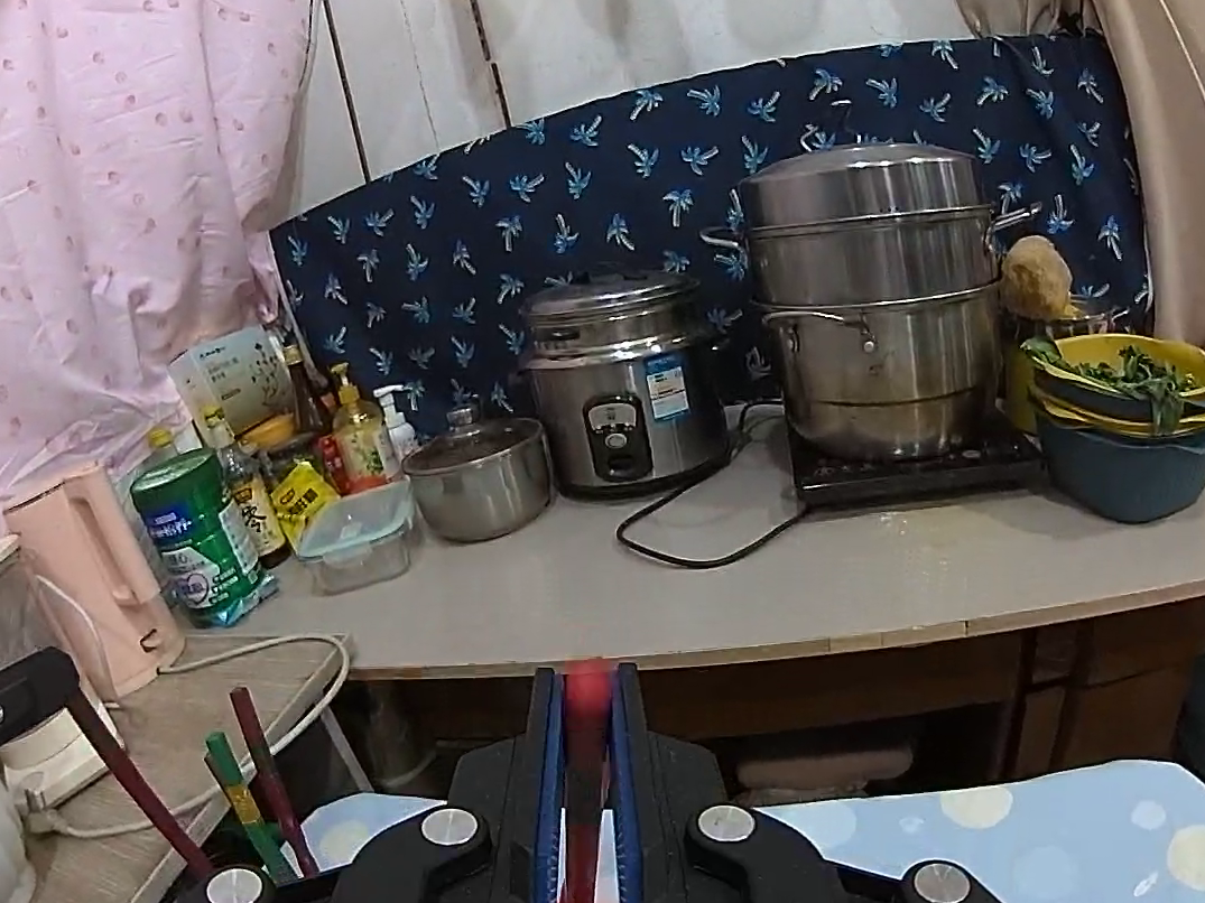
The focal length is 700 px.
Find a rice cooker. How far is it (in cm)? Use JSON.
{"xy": [617, 361], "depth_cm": 79.5}
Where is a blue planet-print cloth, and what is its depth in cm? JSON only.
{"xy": [1121, 862], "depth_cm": 28.0}
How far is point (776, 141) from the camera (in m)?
0.874
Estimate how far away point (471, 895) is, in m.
0.070
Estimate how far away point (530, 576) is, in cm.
74.7
